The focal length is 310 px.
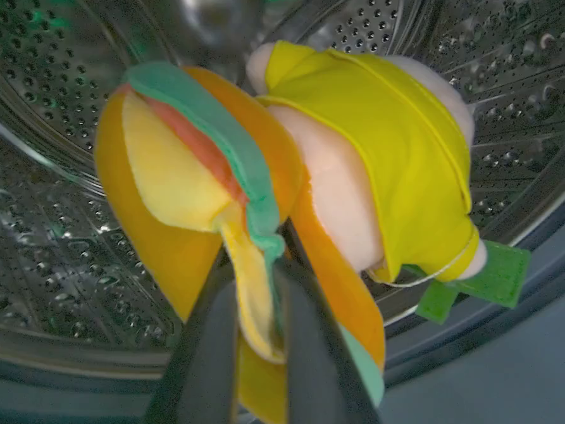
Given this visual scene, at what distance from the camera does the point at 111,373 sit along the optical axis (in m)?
0.170

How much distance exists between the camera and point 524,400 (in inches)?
5.50

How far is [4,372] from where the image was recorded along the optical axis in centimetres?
13.5

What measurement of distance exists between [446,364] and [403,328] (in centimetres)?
2.8

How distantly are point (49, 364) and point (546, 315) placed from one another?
242 millimetres

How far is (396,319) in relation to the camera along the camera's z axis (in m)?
0.192

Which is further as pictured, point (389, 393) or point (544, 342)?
point (389, 393)

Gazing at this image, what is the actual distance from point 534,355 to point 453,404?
0.045m

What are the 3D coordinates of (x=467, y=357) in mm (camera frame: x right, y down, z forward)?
(93, 74, 160)

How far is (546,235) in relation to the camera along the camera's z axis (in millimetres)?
148

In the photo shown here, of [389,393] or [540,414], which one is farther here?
[389,393]

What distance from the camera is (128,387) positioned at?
0.169 m

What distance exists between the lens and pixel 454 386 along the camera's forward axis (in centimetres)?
15.9

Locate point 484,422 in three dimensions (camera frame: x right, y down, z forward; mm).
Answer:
(94, 98, 145)

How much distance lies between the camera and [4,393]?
13.0 centimetres

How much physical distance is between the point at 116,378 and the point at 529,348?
0.690 feet

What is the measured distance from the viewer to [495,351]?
0.152 metres

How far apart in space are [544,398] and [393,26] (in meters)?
0.344

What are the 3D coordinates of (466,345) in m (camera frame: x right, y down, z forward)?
(0.096, 0.070, 0.165)
